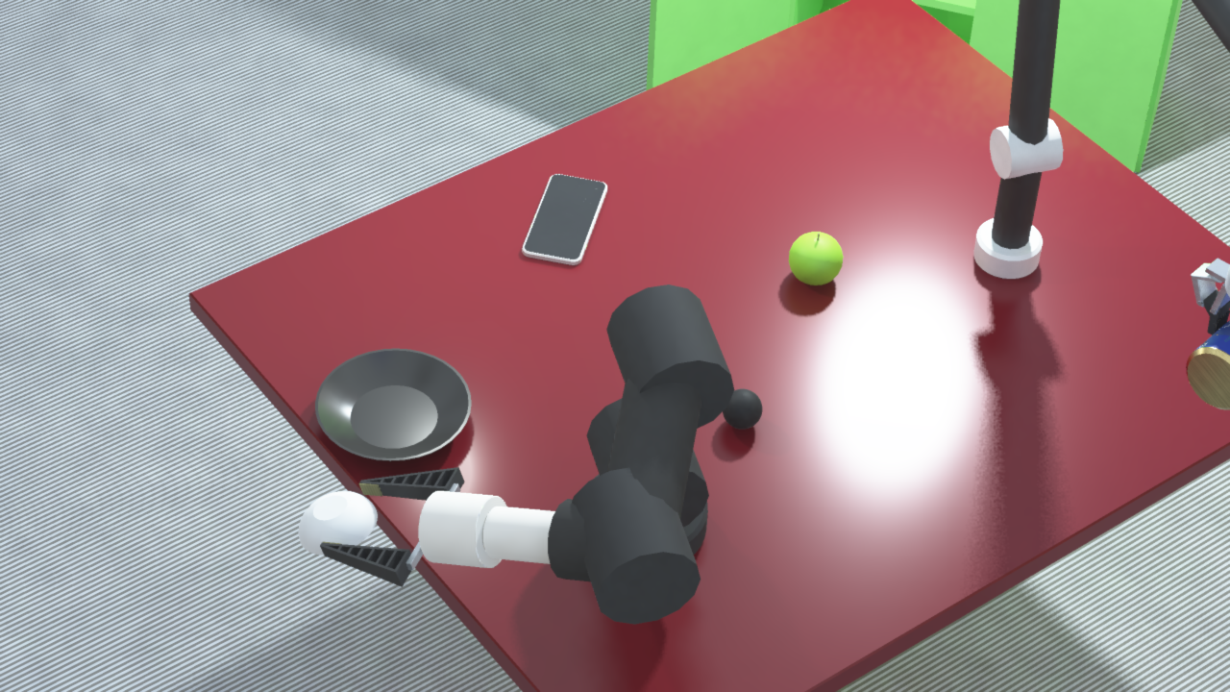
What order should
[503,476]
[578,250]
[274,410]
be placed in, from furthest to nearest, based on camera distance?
[274,410] → [578,250] → [503,476]

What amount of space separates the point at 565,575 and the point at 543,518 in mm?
57

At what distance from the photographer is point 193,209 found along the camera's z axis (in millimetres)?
3928

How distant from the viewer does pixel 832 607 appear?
2.609 m

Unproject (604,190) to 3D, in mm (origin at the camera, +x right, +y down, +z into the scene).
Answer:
(-12, -180, 3034)

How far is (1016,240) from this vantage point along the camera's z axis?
9.628 ft

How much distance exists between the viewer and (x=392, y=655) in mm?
3336

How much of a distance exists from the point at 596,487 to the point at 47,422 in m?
1.426

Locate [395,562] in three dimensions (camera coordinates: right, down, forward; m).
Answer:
(-0.208, 0.205, 2.475)

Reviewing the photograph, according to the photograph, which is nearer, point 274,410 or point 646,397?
point 646,397

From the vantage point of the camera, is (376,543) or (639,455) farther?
(376,543)

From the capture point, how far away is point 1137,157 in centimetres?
401.6

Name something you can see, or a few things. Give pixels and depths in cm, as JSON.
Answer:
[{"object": "phone", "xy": [565, 219], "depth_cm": 299.6}, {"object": "ball", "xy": [743, 409], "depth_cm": 275.0}]

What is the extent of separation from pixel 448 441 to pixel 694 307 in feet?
1.162

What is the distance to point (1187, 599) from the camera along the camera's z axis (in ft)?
11.294

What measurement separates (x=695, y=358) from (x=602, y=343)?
0.428 m

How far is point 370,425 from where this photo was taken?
276.3cm

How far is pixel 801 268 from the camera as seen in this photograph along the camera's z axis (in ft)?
9.550
